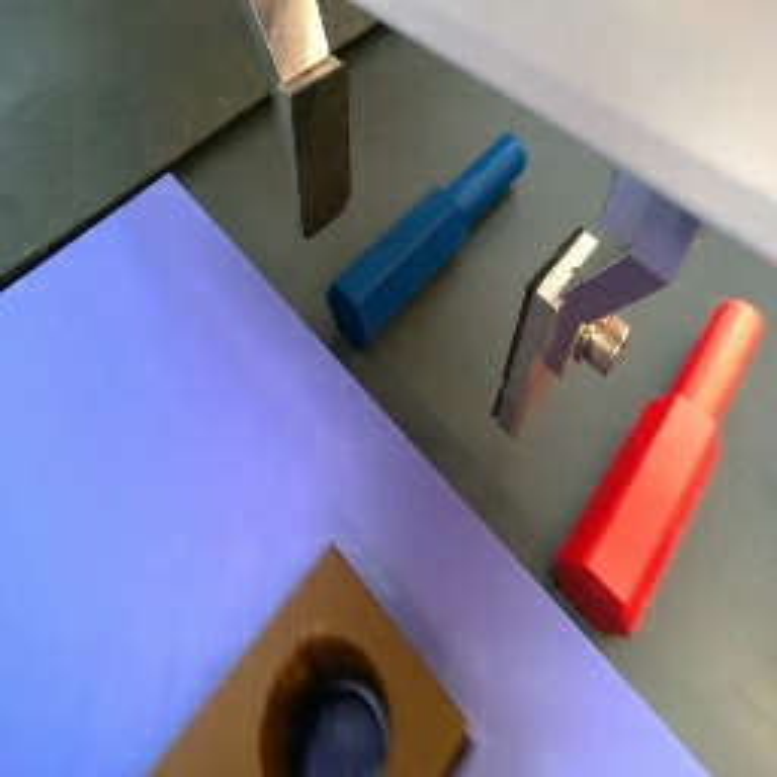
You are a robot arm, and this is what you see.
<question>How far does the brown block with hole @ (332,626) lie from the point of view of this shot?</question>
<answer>7.4 centimeters</answer>
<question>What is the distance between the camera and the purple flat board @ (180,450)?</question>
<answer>9.9 centimeters</answer>
